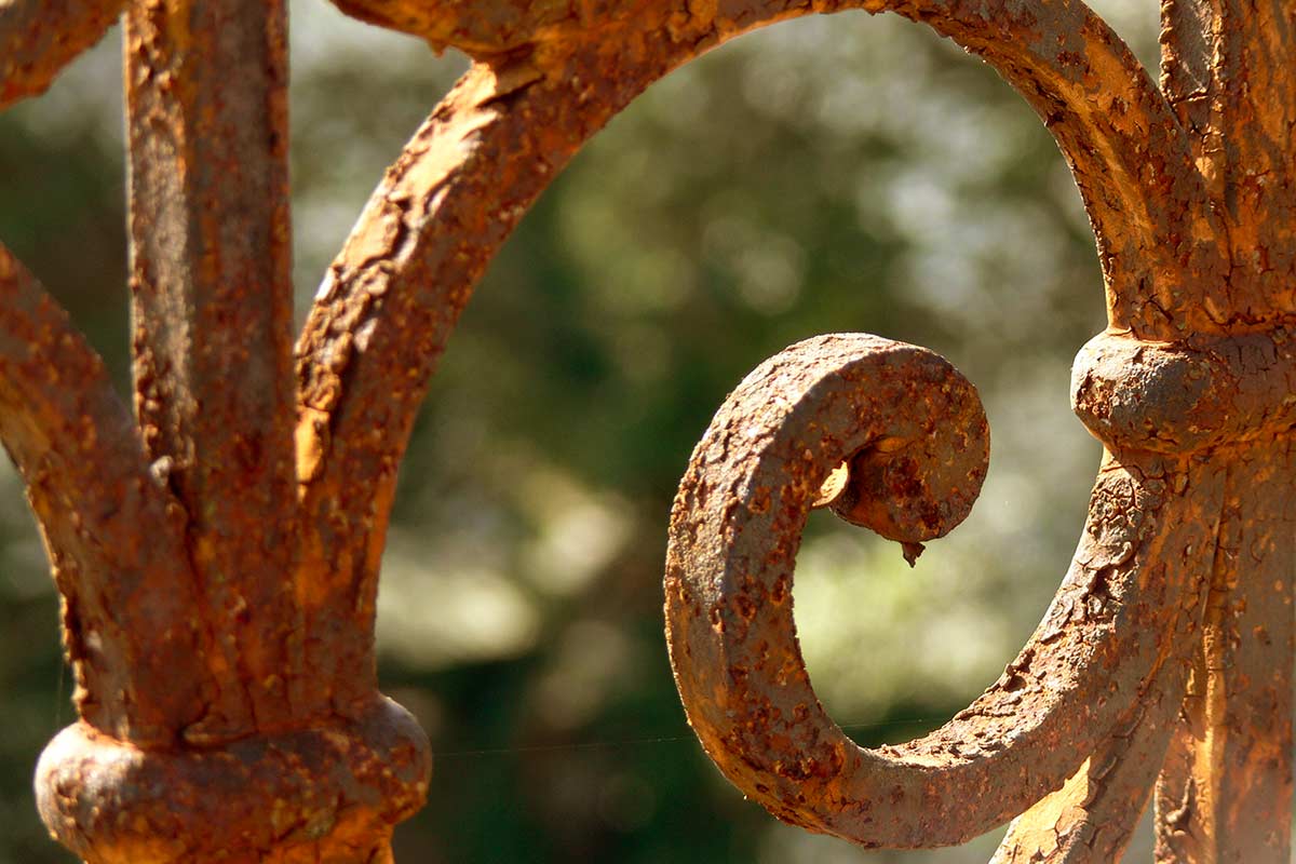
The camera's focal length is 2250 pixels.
[request] How far away from the viewer does the curved iron rod at <764, 647> sit? Tell me briefly.
[reply] 30.3cm or so.
